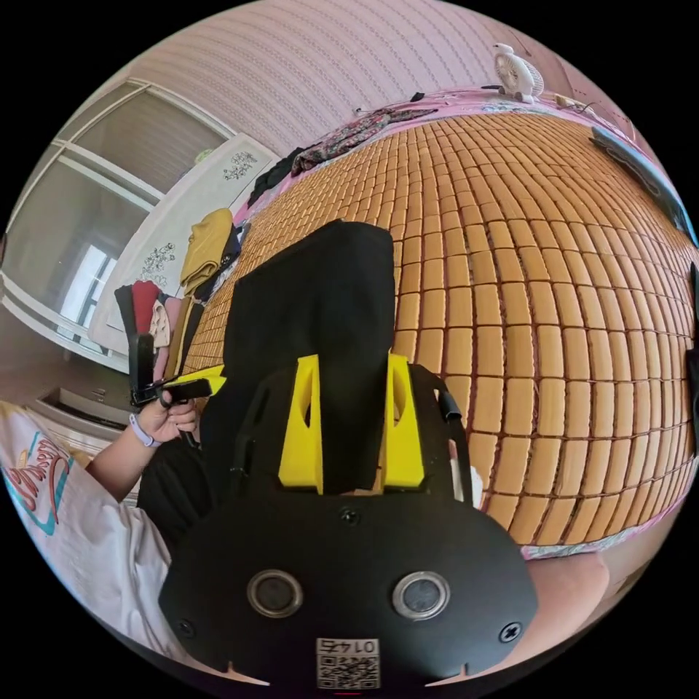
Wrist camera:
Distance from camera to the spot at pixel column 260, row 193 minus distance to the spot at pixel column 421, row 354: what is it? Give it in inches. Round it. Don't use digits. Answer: Thirty-two inches
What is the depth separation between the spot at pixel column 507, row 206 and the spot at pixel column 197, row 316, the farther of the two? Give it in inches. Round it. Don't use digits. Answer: Nineteen inches
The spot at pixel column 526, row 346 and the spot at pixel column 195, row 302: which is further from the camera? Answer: The spot at pixel column 195, row 302
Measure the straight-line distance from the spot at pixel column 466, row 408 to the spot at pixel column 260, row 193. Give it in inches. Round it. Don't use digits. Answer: Fifty-nine inches
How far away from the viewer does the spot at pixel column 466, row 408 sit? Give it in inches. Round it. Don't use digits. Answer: Five inches
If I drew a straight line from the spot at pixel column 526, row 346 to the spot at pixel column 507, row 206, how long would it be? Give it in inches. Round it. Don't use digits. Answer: Six inches
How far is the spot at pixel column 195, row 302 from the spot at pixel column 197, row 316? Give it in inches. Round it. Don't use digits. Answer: Two inches
